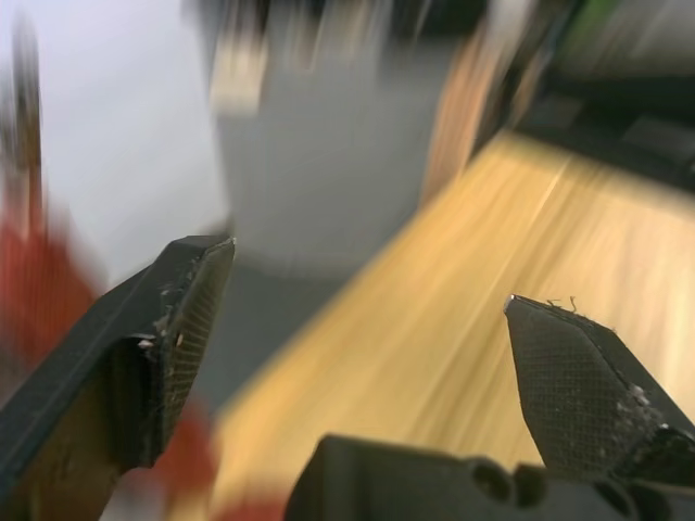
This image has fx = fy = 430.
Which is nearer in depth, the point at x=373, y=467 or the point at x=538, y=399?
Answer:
the point at x=373, y=467
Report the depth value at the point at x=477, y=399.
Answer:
26.5 cm
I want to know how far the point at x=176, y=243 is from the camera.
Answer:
8.4 cm
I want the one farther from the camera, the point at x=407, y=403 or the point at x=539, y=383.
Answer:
the point at x=407, y=403
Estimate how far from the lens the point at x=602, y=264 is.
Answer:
31.9 cm
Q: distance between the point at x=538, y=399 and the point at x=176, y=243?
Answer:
8.0 cm
